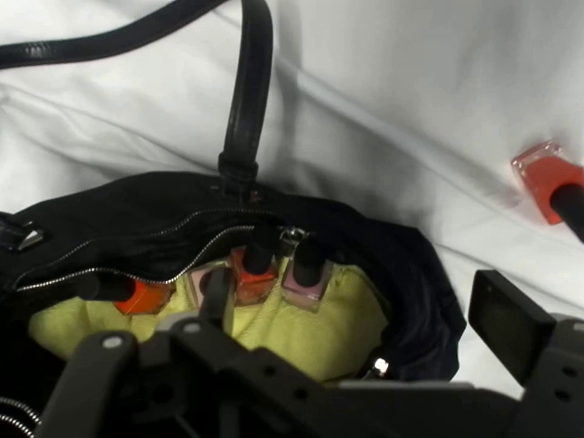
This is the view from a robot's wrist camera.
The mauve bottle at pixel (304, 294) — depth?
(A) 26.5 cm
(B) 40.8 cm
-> (A) 26.5 cm
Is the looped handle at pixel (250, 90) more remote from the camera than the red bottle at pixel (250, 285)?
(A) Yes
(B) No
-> (B) No
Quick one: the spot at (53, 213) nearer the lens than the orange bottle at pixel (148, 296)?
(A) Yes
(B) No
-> (A) Yes
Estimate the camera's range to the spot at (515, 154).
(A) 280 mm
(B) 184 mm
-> (A) 280 mm
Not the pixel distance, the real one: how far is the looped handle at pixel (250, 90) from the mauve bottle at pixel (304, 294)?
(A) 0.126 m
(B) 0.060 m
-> (A) 0.126 m
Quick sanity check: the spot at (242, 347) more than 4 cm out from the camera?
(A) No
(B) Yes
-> (B) Yes
